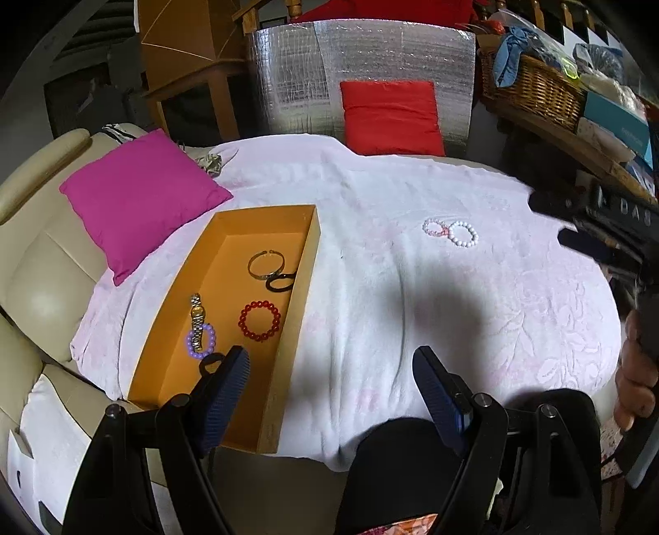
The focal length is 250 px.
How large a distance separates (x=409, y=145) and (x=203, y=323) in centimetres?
90.5

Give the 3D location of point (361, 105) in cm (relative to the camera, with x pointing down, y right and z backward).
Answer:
(-72.0, 13.1, -84.1)

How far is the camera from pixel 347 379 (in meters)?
0.287

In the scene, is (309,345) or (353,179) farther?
(353,179)

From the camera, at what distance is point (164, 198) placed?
50.4 centimetres

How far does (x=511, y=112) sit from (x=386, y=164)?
58.4cm

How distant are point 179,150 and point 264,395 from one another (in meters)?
0.710

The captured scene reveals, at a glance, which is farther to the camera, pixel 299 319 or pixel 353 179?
pixel 353 179

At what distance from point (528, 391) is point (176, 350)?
19.98 inches

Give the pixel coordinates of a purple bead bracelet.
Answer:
(202, 340)

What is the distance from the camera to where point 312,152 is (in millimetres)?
693

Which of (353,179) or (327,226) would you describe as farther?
(353,179)

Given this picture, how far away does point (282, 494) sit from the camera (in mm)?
450

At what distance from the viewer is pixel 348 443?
10.59 inches

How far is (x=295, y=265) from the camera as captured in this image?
1.308 ft

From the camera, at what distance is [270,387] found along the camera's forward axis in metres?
0.228

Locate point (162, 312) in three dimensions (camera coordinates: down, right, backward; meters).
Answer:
(0.043, -0.238, -0.305)

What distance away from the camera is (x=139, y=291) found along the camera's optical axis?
1.359 ft
